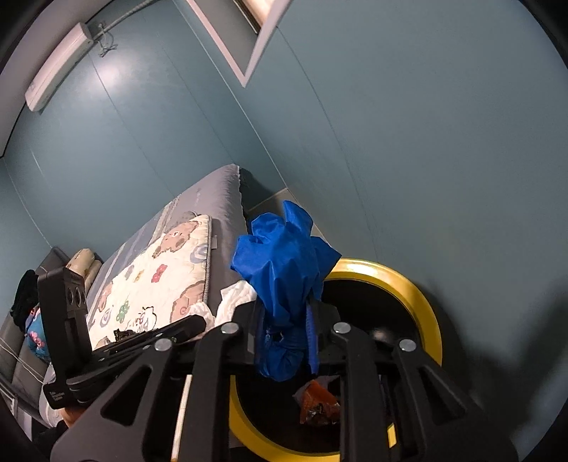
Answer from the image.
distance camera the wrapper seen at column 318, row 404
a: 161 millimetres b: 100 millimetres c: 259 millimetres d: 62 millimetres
c
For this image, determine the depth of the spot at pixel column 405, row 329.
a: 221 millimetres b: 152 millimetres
a
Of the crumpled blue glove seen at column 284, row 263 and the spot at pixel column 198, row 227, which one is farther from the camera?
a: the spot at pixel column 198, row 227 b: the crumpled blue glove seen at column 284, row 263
a
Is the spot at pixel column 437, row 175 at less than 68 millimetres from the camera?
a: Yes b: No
b
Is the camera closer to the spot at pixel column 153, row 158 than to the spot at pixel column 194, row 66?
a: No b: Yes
a
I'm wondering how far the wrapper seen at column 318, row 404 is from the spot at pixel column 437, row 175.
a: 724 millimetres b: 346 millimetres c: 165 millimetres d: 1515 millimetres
b
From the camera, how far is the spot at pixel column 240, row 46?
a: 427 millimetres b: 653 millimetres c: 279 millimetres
b
